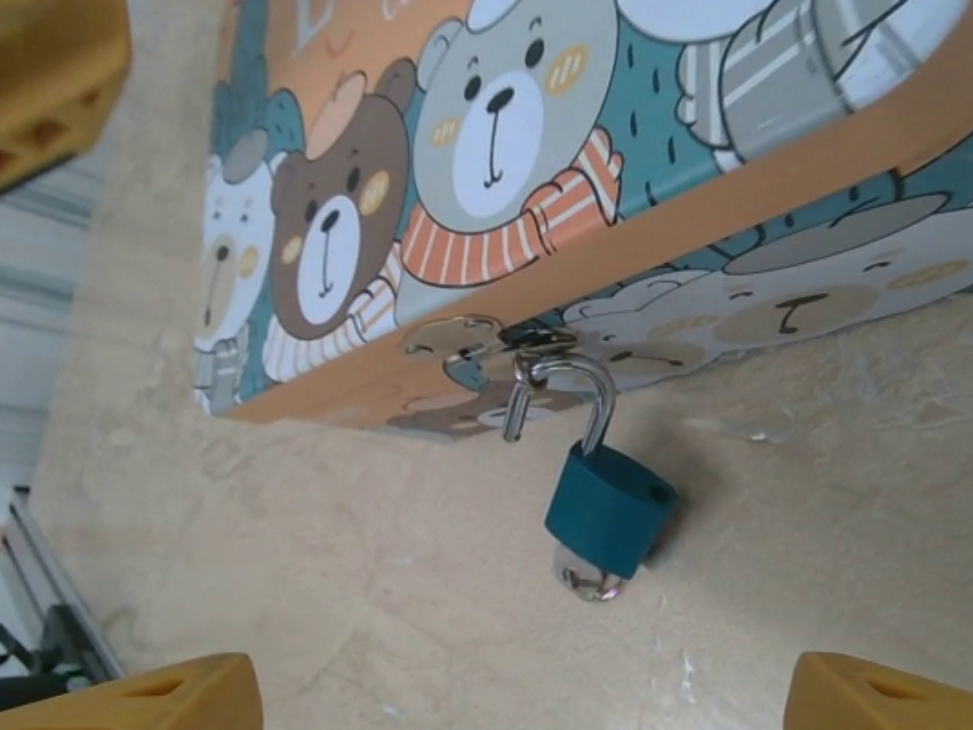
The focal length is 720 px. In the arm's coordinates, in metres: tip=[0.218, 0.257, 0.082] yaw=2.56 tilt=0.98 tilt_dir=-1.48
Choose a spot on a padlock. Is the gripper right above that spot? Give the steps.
Padlock: at (611, 508)
Spot straight below the gripper: (763, 658)
Gap right in the image ≈ -0.021 m
Gap up in the image ≈ 0.030 m
Image right, in the arm's axes = (cos(yaw), sin(yaw)) = (cos(2.56), sin(2.56)) = (-0.836, 0.549)
Image up, in the arm's axes = (-sin(yaw), cos(yaw)) = (-0.549, -0.836)
Move = gap right × image right + gap up × image up = -0.021 × (-0.836, 0.549) + 0.030 × (-0.549, -0.836) = (0.001, -0.037) m
Goal = tip + move = (0.218, 0.257) + (0.001, -0.037) = (0.219, 0.220) m
Distance to move = √(0.001² + (-0.037)²) = 0.037 m
Lined up (within 0.02 m)? 0.037 ≥ 0.02, so no
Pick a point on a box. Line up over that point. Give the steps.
Box: at (669, 163)
Spot straight below the gripper: (763, 658)
Gap right in the image ≈ 0.029 m (measured in the arm's xy plane; from this camera angle, the point appears left of the landing spot)
Gap up in the image ≈ 0.062 m
Image right, in the arm's axes = (cos(yaw), sin(yaw)) = (cos(2.56), sin(2.56)) = (-0.836, 0.549)
Image up, in the arm's axes = (-sin(yaw), cos(yaw)) = (-0.549, -0.836)
Move = gap right × image right + gap up × image up = 0.029 × (-0.836, 0.549) + 0.062 × (-0.549, -0.836) = (-0.058, -0.036) m
Goal = tip + move = (0.218, 0.257) + (-0.058, -0.036) = (0.160, 0.221) m
Distance to move = √((-0.058)² + (-0.036)²) = 0.068 m
Lined up before moving (within 0.02 m)? 0.068 ≥ 0.02, so no
